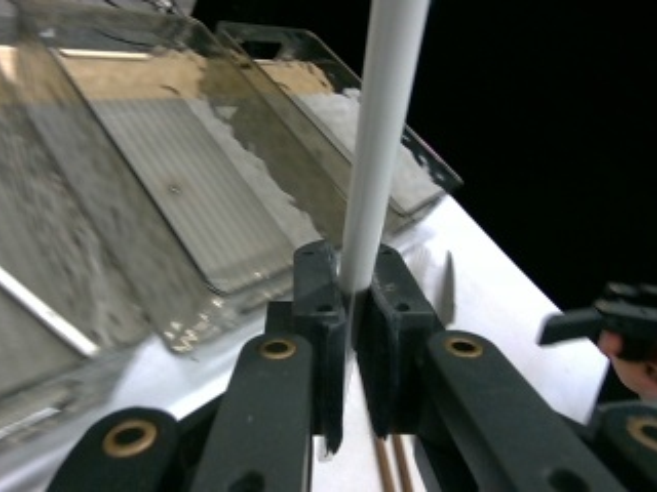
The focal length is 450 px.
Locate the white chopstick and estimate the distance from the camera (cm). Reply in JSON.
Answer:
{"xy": [380, 154], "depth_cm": 7.3}

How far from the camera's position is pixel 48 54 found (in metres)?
0.275

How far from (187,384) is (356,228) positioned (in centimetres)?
22.5

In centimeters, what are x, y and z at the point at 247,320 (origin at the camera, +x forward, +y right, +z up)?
(30.7, -5.7, -5.2)

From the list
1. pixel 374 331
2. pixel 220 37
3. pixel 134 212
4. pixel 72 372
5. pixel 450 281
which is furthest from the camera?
pixel 450 281

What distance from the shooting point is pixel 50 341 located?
23.5cm

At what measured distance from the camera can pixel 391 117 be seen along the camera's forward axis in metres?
0.069

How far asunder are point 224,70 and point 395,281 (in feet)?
1.192

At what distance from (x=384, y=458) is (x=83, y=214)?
248 millimetres

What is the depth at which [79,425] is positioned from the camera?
0.733ft

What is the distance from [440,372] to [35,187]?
0.862ft

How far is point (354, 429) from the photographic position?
0.315 m

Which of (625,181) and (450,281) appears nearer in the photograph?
(450,281)

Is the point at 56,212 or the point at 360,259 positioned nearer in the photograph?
the point at 360,259

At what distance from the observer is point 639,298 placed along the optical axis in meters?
0.320

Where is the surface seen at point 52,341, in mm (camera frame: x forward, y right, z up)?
(236, -152, -52)

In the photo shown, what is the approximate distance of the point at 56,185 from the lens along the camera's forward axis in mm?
228

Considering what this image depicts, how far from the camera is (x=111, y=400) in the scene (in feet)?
0.783
